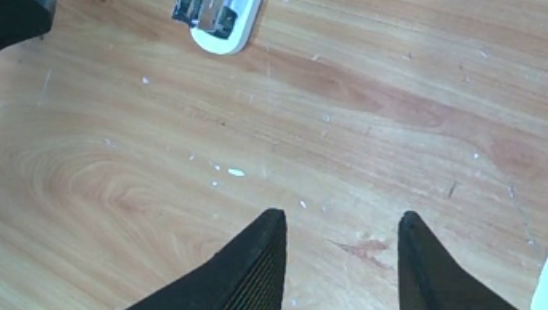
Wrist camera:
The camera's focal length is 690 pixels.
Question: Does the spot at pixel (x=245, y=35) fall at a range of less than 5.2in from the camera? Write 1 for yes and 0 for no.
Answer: 0

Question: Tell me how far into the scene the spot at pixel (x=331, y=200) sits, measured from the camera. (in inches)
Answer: ~12.0in

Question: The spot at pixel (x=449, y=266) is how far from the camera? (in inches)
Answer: ~4.2in

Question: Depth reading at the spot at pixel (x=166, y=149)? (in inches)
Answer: ~13.8in

